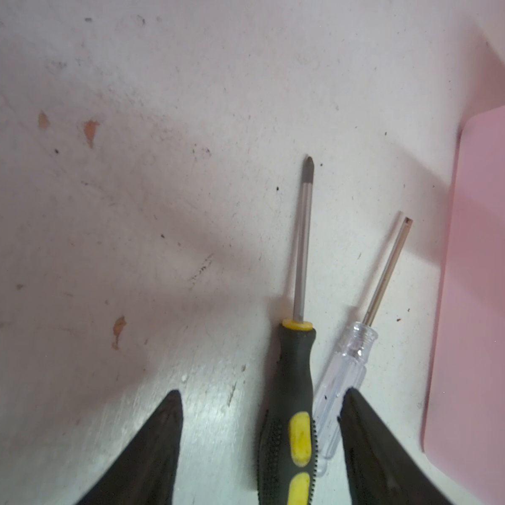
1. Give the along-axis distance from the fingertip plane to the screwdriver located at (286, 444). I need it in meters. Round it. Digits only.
0.01
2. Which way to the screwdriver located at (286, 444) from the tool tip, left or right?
right
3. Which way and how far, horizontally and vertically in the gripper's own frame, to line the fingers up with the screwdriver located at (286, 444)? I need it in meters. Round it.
0.01 to the right, 0.03 down
